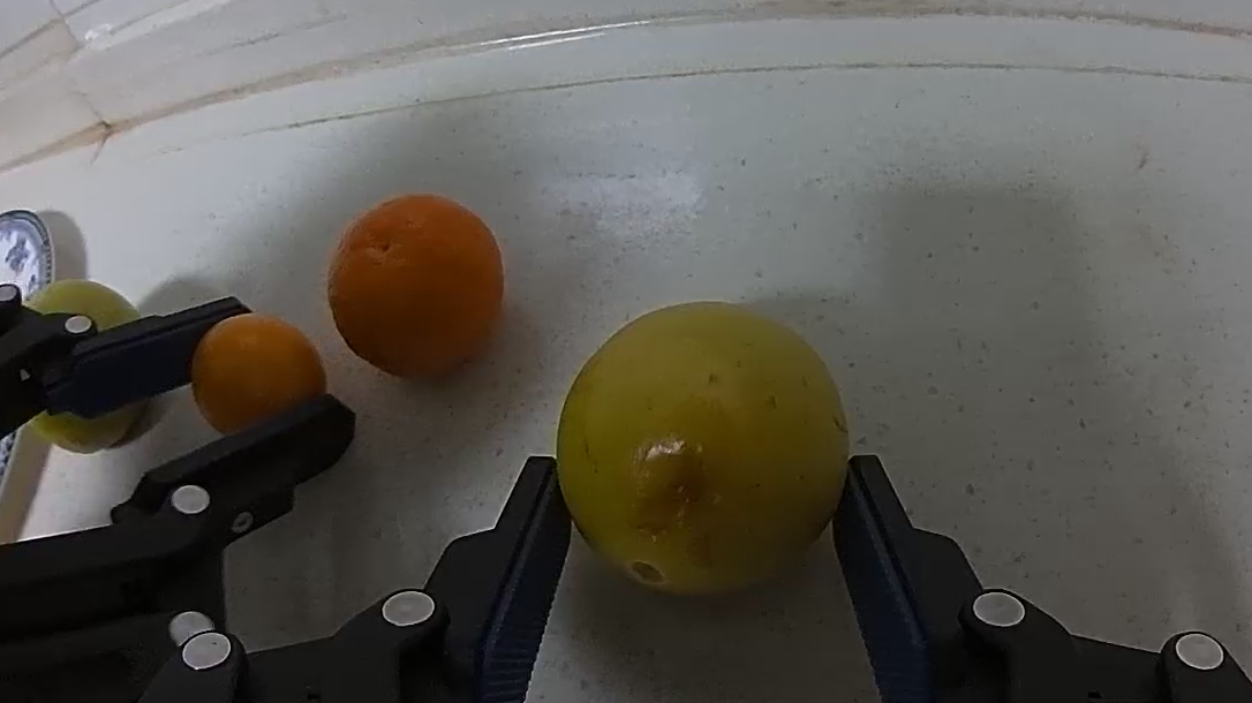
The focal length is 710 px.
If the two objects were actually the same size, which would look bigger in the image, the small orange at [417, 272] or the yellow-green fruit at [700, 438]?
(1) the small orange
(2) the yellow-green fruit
2
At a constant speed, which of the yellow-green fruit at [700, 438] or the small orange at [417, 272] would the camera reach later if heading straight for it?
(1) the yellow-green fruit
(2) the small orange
2
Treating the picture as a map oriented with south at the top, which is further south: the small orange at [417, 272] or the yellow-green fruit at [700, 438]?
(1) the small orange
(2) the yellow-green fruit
1
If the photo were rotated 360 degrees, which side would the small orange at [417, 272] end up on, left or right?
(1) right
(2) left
2
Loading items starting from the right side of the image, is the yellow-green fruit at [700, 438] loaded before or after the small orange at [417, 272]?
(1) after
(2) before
2
